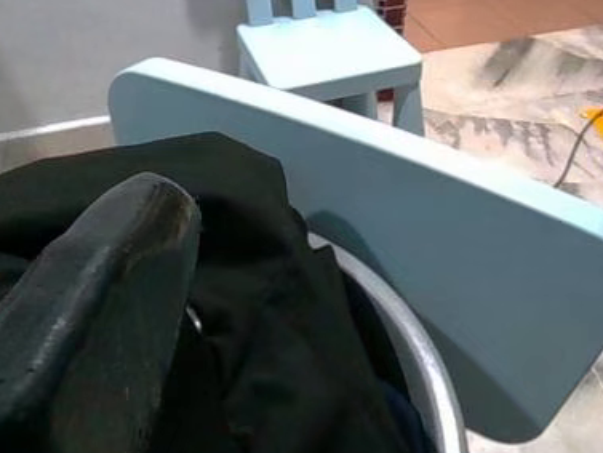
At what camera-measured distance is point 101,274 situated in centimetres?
7.1

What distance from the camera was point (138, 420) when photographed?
79 millimetres

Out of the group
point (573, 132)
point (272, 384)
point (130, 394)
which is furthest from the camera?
point (573, 132)

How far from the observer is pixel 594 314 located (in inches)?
13.05

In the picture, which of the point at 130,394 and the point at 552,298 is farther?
the point at 552,298

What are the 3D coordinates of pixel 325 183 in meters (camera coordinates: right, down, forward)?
(0.015, -0.026, 0.390)

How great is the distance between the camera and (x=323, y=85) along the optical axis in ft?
3.394

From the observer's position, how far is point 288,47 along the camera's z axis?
1.114m

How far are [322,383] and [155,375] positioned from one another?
0.162m

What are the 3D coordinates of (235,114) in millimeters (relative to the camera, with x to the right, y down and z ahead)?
(-40, -69, 403)

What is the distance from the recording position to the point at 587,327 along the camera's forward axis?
1.104ft

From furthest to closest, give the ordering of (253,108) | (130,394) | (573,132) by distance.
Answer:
1. (573,132)
2. (253,108)
3. (130,394)

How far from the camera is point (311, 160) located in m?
0.389

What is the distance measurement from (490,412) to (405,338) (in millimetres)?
111

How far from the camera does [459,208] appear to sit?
349 mm

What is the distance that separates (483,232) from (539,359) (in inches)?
3.22

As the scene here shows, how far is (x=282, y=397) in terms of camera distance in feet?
0.768

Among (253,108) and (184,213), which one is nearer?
(184,213)

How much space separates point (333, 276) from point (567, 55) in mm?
1468

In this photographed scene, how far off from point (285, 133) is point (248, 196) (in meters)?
0.088

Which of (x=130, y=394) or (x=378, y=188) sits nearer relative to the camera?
(x=130, y=394)

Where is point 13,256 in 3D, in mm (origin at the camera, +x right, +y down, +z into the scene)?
(-108, 11, 256)

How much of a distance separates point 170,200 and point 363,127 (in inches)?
11.34
